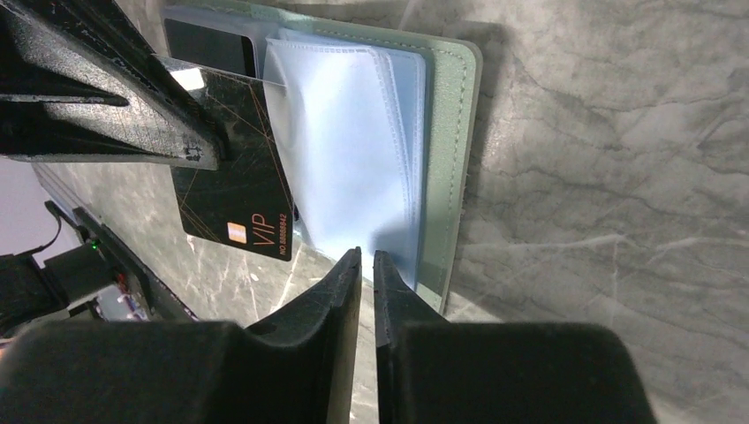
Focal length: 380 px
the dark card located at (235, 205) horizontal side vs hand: left
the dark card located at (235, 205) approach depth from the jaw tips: 2.7 centimeters
